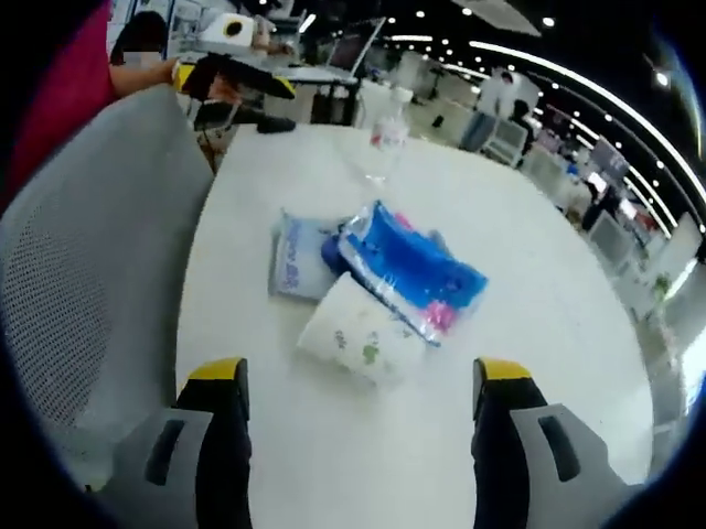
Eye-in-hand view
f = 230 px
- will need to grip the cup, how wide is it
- 2.0 inches
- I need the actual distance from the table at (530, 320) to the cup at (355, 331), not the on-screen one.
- 11.2 inches
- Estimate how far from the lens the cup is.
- 5.8 inches
